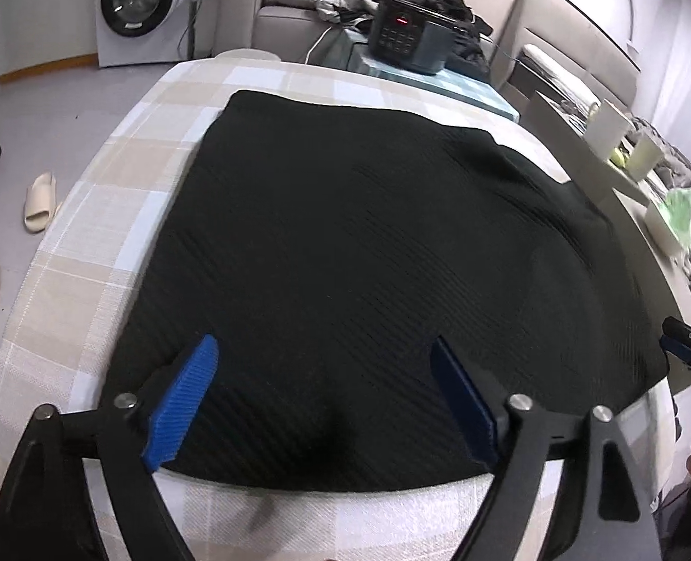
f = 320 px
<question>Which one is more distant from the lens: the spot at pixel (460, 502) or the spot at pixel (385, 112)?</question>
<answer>spot at pixel (385, 112)</answer>
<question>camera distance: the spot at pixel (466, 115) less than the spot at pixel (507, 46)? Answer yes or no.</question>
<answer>yes</answer>
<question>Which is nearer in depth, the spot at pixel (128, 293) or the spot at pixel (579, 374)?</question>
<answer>spot at pixel (128, 293)</answer>
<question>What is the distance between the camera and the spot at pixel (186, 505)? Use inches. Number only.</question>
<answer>5.0</answer>
